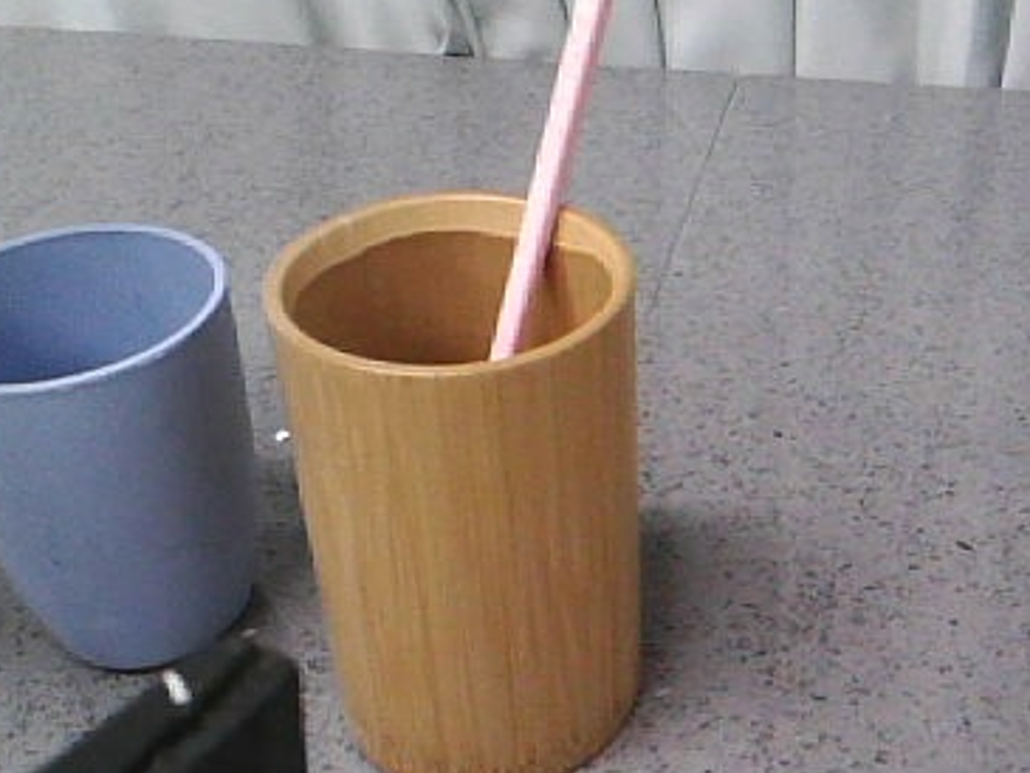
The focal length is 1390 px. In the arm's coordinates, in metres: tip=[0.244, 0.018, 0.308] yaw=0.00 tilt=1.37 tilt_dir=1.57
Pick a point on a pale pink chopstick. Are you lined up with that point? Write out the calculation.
Pale pink chopstick: pixel (565, 100)
Going straight down, the gripper lands: below the image
Error right in the image ≈ -0.039 m
Error up in the image ≈ 0.225 m
Image right, in the arm's axes = (cos(yaw), sin(yaw)) = (cos(0.00), sin(0.00)) = (1.000, 0.000)
Image up, in the arm's axes = (-sin(yaw), cos(yaw)) = (0.000, 1.000)
Move = error right × image right + error up × image up = -0.039 × (1.000, 0.000) + 0.225 × (0.000, 1.000) = (-0.039, 0.225) m
Goal = tip + move = (0.244, 0.018) + (-0.039, 0.225) = (0.205, 0.243) m
Distance to move = √((-0.039)² + 0.225²) = 0.228 m
Lined up (within 0.02 m)? 0.228 ≥ 0.02, so no
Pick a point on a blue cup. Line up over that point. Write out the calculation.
Blue cup: pixel (88, 438)
Going straight down, the gripper lands: below the image
Error right in the image ≈ -0.155 m
Error up in the image ≈ 0.188 m
Image right, in the arm's axes = (cos(yaw), sin(yaw)) = (cos(0.00), sin(0.00)) = (1.000, 0.000)
Image up, in the arm's axes = (-sin(yaw), cos(yaw)) = (0.000, 1.000)
Move = error right × image right + error up × image up = -0.155 × (1.000, 0.000) + 0.188 × (0.000, 1.000) = (-0.155, 0.188) m
Goal = tip + move = (0.244, 0.018) + (-0.155, 0.188) = (0.089, 0.206) m
Distance to move = √((-0.155)² + 0.188²) = 0.244 m
Already lined up (within 0.02 m)? 0.244 ≥ 0.02, so no
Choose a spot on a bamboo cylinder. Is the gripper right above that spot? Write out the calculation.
Bamboo cylinder: pixel (461, 509)
Going straight down, the gripper lands: below the image
Error right in the image ≈ -0.062 m
Error up in the image ≈ 0.155 m
Image right, in the arm's axes = (cos(yaw), sin(yaw)) = (cos(0.00), sin(0.00)) = (1.000, 0.000)
Image up, in the arm's axes = (-sin(yaw), cos(yaw)) = (0.000, 1.000)
Move = error right × image right + error up × image up = -0.062 × (1.000, 0.000) + 0.155 × (0.000, 1.000) = (-0.062, 0.155) m
Goal = tip + move = (0.244, 0.018) + (-0.062, 0.155) = (0.182, 0.173) m
Distance to move = √((-0.062)² + 0.155²) = 0.167 m
Lined up (within 0.02 m)? 0.167 ≥ 0.02, so no
